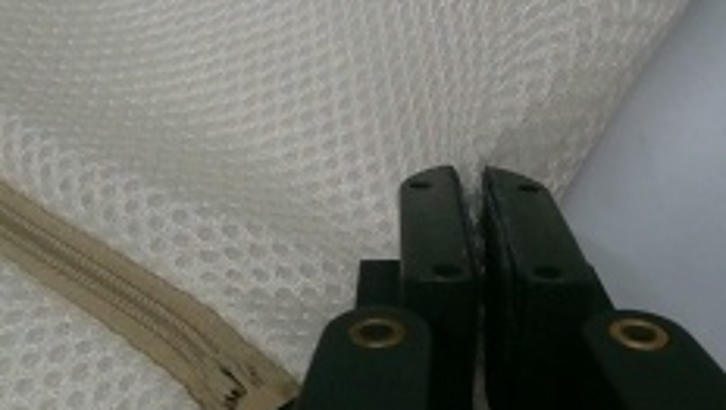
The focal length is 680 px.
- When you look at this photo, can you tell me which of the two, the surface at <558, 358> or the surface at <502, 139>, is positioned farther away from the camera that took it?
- The surface at <502, 139>
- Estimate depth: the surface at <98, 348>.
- 10.6 cm
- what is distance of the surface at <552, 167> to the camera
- 11.1 cm
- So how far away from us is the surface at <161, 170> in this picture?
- 12.9 cm
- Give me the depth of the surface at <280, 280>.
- 10.6 cm
